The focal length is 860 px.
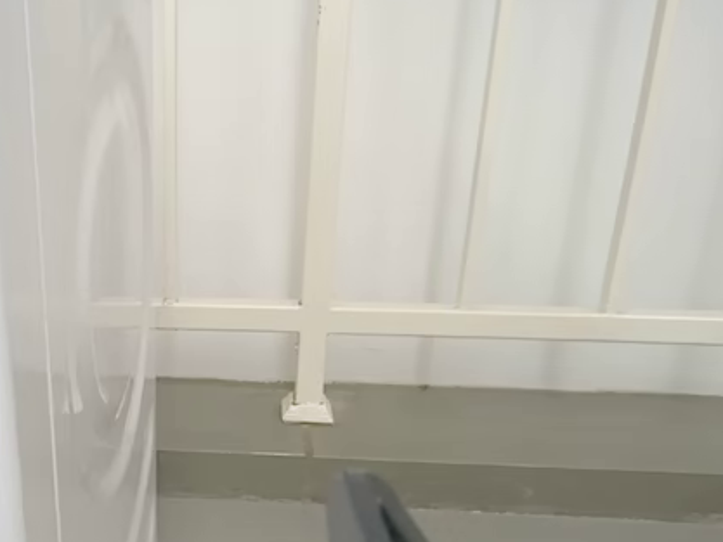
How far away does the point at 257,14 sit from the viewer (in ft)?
4.102

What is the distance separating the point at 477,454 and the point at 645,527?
231 millimetres

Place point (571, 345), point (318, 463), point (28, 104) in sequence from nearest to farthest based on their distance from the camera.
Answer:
point (28, 104) → point (318, 463) → point (571, 345)

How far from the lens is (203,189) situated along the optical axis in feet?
4.238

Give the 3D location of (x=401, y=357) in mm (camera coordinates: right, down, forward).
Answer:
(61, 141, 1433)

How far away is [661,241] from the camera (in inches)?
54.90

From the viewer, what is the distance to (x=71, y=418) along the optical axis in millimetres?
374

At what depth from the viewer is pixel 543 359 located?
145.6 cm

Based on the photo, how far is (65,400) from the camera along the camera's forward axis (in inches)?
14.16

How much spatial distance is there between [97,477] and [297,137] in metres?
0.900

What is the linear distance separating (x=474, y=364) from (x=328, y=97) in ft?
1.676

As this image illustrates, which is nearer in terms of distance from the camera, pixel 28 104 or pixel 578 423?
pixel 28 104

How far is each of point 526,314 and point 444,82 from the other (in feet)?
1.133

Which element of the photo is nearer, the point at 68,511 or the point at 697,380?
the point at 68,511

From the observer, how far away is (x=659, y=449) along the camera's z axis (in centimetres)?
129.0

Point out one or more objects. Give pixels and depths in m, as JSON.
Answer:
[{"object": "white railing", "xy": [585, 324], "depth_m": 1.333}]

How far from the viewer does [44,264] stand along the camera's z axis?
0.323m

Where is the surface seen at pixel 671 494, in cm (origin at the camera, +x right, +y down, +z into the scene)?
(40.4, 30.2, 123.0)
